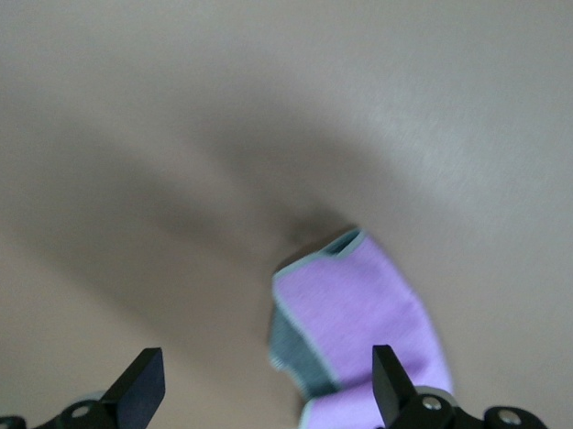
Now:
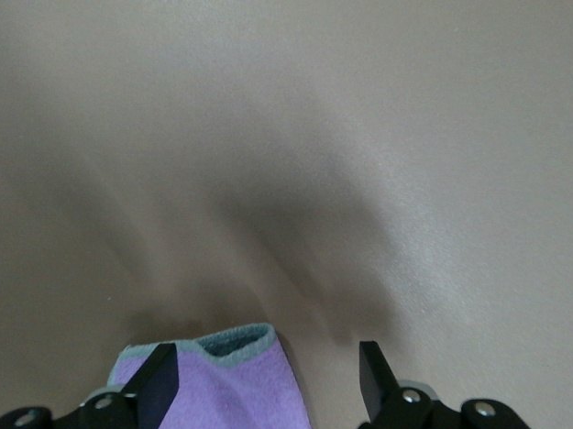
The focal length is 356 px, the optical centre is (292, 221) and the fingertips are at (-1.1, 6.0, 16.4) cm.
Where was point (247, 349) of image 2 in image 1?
[351, 245]
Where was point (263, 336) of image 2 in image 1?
[358, 235]
